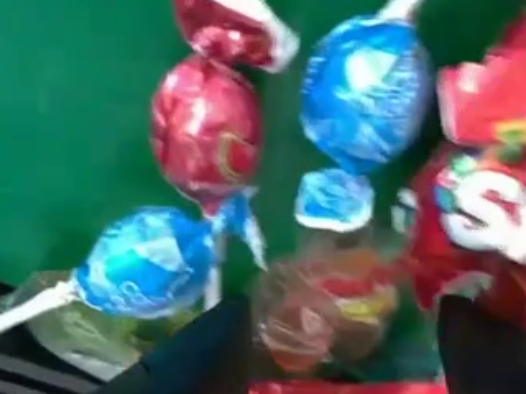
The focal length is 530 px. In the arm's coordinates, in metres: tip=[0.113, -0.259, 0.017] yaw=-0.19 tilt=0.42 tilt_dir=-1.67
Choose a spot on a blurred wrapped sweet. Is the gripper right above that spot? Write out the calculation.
Blurred wrapped sweet: at (321, 306)
Going straight down, the gripper lands at: (350, 301)
Offset right in the picture ≈ -0.006 m
Offset up in the picture ≈ -0.002 m
Picture right, in the arm's axes = (cos(yaw), sin(yaw)) = (cos(-0.19), sin(-0.19)) = (0.982, -0.189)
Picture up, in the arm's axes = (-sin(yaw), cos(yaw)) = (0.189, 0.982)
Move = offset right × picture right + offset up × picture up = -0.006 × (0.982, -0.189) + (-0.002) × (0.189, 0.982) = (-0.006, -0.001) m
Goal = tip + move = (0.113, -0.259) + (-0.006, -0.001) = (0.107, -0.260) m
Length of the move = √((-0.006)² + (-0.001)²) = 0.006 m
Lined up (within 0.02 m)? 0.006 < 0.02, so yes
